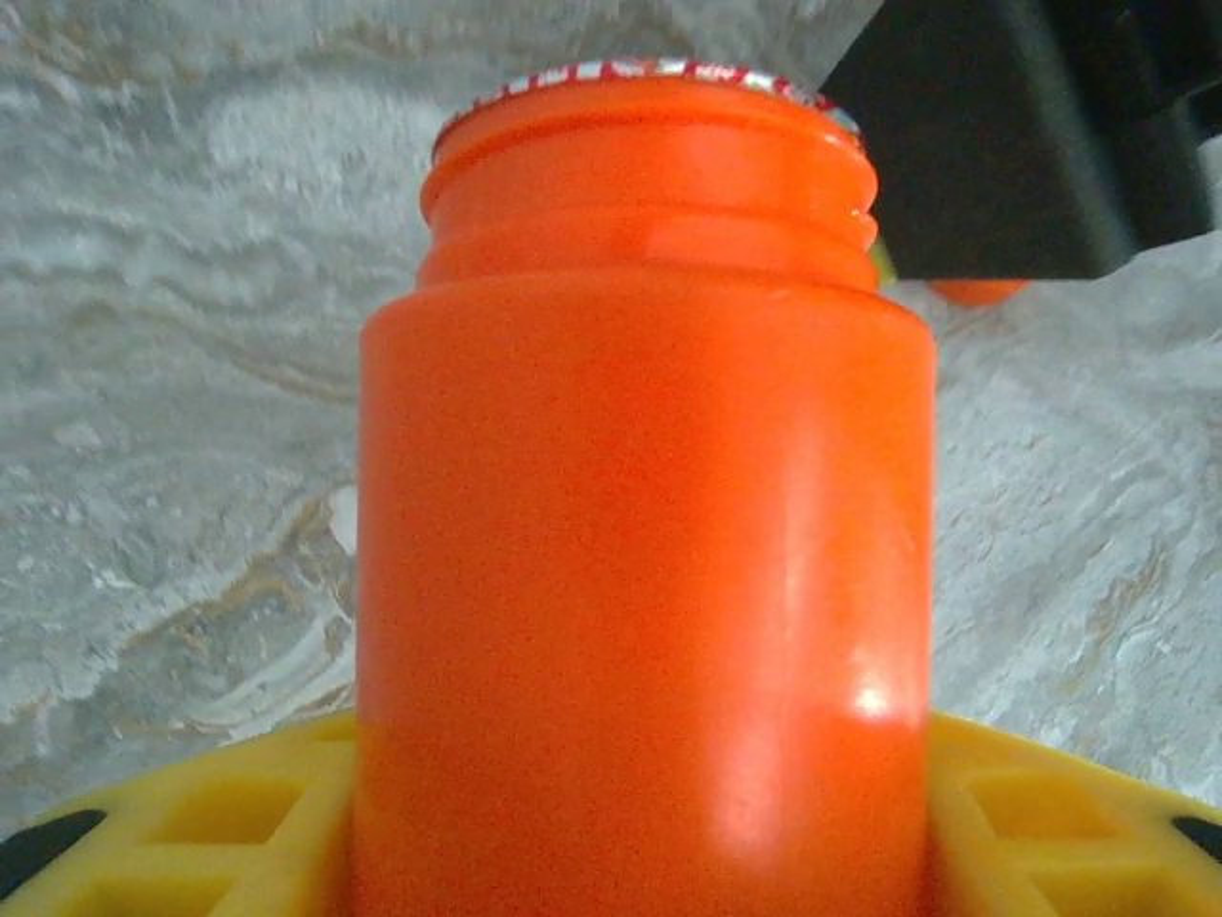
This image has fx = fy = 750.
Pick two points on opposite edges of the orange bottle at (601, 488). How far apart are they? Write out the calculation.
Actual size ≈ 4.7 cm
Edge pixels: (361, 485), (930, 494)
Apparent size = √((930 - 361)² + (494 - 485)²) = 569 px
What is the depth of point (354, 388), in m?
0.219
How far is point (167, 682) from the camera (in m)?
0.193
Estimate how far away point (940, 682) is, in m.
0.252
